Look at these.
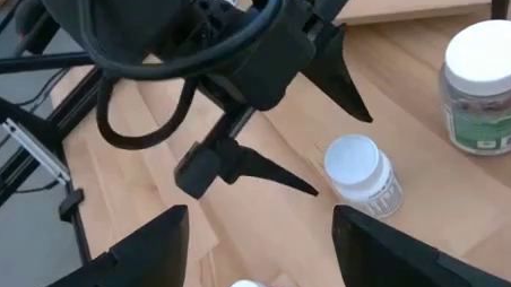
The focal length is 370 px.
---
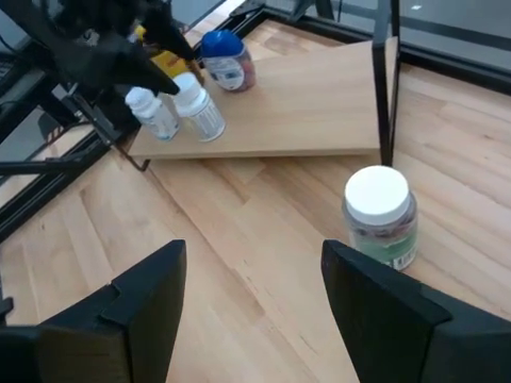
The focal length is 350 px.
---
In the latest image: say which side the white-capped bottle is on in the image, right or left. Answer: left
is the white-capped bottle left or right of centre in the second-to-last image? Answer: right
